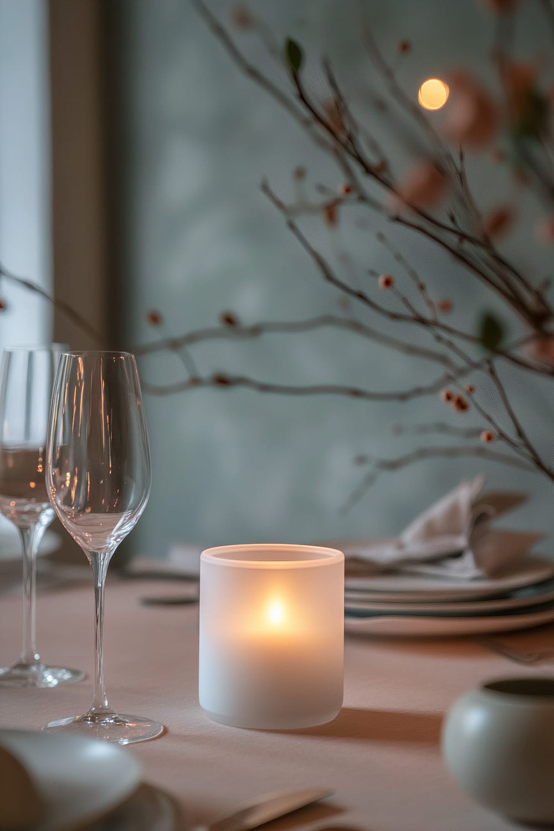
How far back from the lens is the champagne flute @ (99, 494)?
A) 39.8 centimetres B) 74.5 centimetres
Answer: B
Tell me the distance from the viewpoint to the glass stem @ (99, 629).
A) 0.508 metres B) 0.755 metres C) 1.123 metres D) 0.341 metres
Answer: B
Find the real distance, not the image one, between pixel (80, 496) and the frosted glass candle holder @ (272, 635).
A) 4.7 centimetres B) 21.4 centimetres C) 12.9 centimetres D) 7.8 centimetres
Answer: C
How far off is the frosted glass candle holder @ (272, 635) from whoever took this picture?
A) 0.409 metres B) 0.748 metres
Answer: B
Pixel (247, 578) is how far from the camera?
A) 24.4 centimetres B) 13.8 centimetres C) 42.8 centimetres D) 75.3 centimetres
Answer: D
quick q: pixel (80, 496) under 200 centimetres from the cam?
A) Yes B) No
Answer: A
